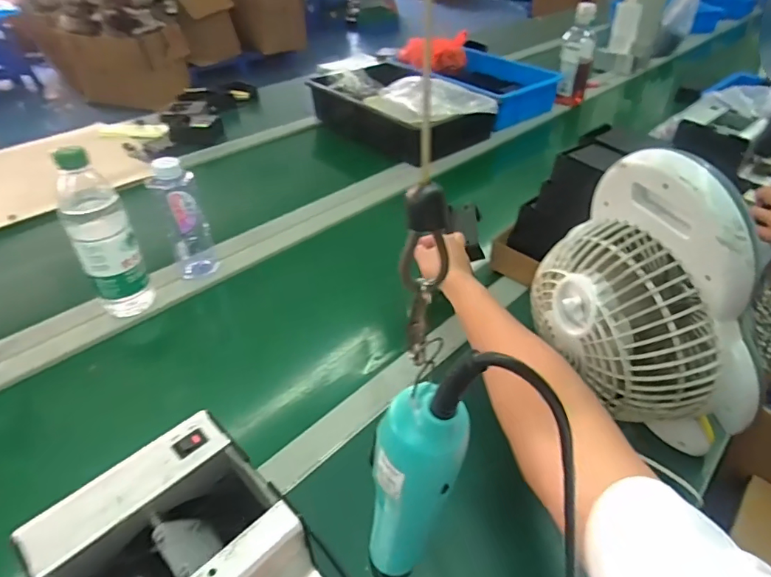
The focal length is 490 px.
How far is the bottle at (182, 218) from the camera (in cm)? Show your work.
Opposite edges: (160, 157), (208, 276)
Physical size ≈ 17.9 cm
Size in pixels = sqrt((208 - 160)^2 + (276 - 157)^2) = 128 px
Depth = focal length * physical size / size in pixels = 490 * 17.9 / 128 = 68.5 cm
